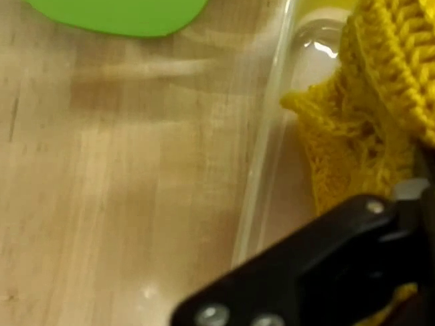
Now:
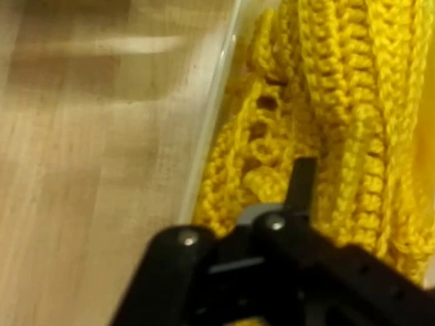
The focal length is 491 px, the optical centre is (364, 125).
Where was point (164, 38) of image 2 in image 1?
[205, 60]
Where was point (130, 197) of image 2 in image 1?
[184, 204]
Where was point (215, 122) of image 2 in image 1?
[264, 152]
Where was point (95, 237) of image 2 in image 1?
[156, 239]
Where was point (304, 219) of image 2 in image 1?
on the gripper
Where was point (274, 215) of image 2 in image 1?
on the gripper
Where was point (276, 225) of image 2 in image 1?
on the gripper
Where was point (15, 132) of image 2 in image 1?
[81, 150]
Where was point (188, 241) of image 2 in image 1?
on the gripper
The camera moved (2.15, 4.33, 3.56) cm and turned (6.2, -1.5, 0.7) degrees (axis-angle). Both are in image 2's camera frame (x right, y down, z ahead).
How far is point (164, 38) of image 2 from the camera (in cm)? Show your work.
In image 1: (205, 60)
Lens distortion: small
With the camera's turn undone = (205, 60) rotated by (-6.2, 1.5, -0.7) degrees = (220, 116)
Shift in y = 116 - 38 = 78 px
Pixels from centre = 116 - 125 = -9 px
Depth = (focal length × move down - pixels from centre × move ahead) / shift = (491 × 4.33 - (-9) × 3.56) / 78 = (2126.03 - (-32.04)) / 78 = 2158.07 / 78 = 27.7 cm
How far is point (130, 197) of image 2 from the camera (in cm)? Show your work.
In image 1: (184, 204)
Lens distortion: small
With the camera's turn undone = (184, 204) rotated by (-6.2, 1.5, -0.7) degrees = (196, 261)
Shift in x = 196 - 130 = 66 px
Pixels from centre = 196 - 364 = -168 px
Depth = (focal length × move right - pixels from centre × move ahead) / shift = (491 × 2.15 - (-168) × 3.56) / 66 = (1055.65 - (-598.08)) / 66 = 1653.73 / 66 = 25.1 cm
